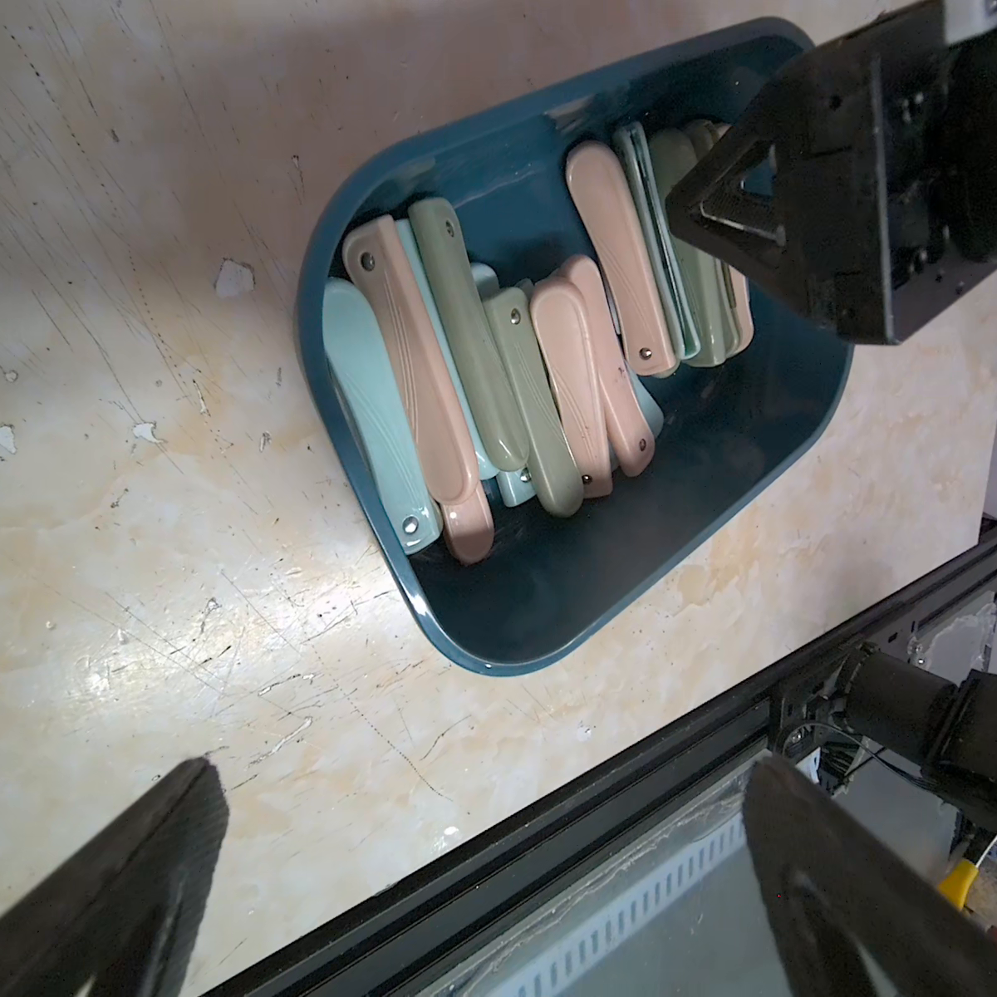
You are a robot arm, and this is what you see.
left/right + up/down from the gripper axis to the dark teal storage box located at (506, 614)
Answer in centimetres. right: 1.3; down: 5.0
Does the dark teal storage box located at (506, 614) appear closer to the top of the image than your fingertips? yes
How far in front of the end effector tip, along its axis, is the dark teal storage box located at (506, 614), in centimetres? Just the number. 10.8
